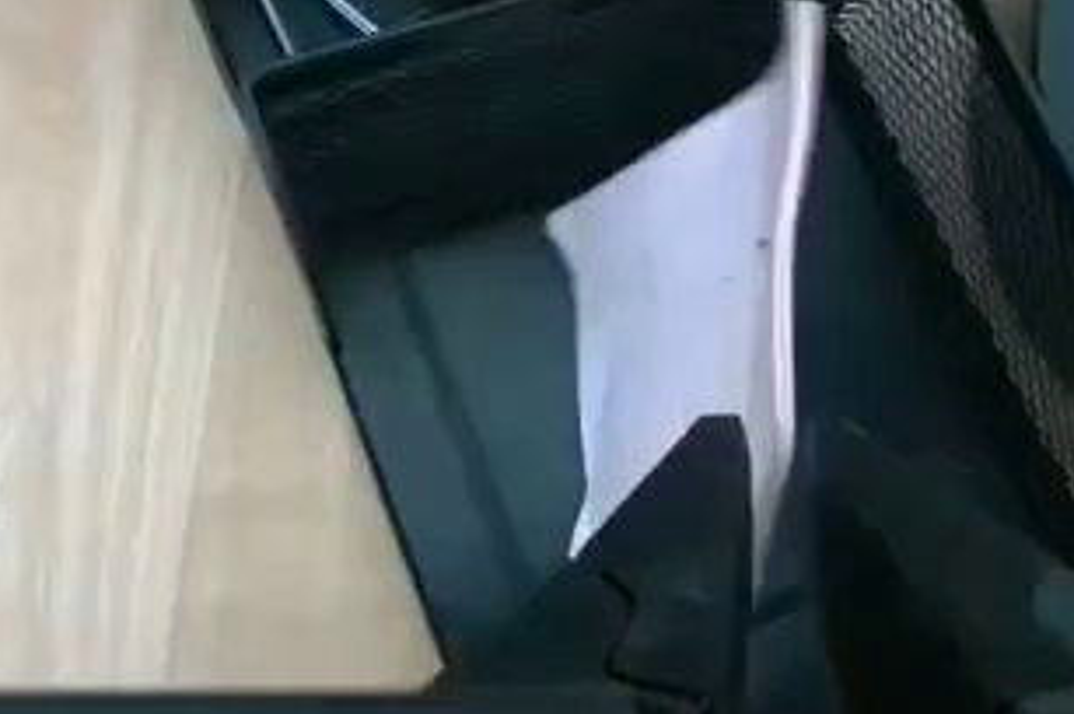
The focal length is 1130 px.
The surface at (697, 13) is 43 mm above the table.
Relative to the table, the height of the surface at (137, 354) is 0 mm.
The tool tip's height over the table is 80 mm.
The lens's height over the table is 186 mm.
